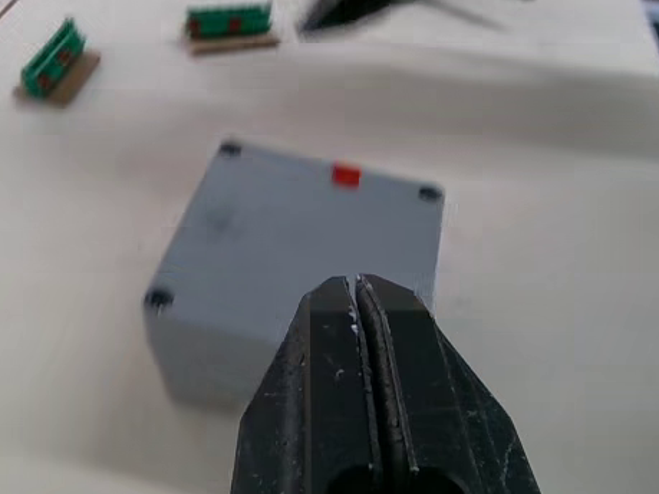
The estimated depth of the point at (x=178, y=447) from the camera is eighteen centimetres.
Measured from the camera, the lid near (x=313, y=216) is seventeen centimetres away.
Looking at the point at (x=49, y=98) and the point at (x=220, y=181), the camera sits closer to the point at (x=220, y=181).
The distance between the camera and the point at (x=191, y=425) comes out to eighteen centimetres.
The 3D distance between the point at (x=254, y=66) and the lid near (x=313, y=216) comes to sixteen centimetres.
From where the picture was taken, the point at (x=424, y=477) is about six centimetres away.
The point at (x=254, y=66) appears at a camera distance of thirty centimetres.
